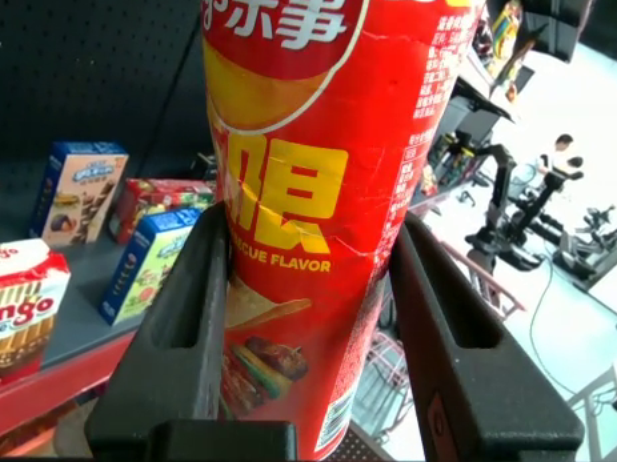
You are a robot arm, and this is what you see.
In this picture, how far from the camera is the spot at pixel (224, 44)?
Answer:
8.0 centimetres
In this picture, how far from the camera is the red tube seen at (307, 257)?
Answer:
9.8 centimetres
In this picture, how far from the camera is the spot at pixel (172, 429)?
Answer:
6.1 centimetres
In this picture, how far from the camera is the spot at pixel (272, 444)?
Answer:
6.1 centimetres
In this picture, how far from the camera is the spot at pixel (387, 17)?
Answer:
7.2 centimetres
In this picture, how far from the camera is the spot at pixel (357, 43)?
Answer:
7.3 centimetres
